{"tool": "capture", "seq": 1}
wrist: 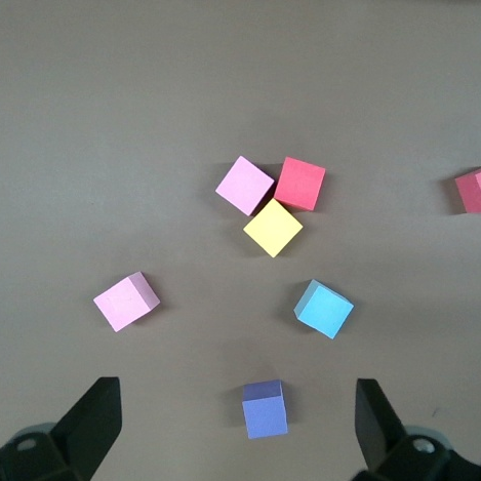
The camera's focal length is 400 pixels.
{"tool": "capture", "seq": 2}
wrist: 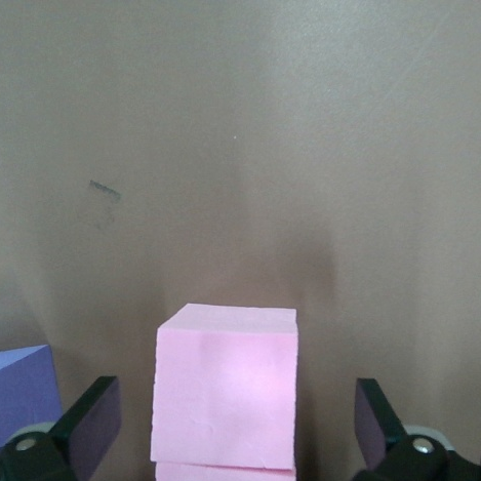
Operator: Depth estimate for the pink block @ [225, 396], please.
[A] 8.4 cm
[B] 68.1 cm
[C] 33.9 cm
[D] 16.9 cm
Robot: [D]
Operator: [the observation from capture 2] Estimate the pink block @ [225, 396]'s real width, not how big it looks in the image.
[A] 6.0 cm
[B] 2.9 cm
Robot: [A]
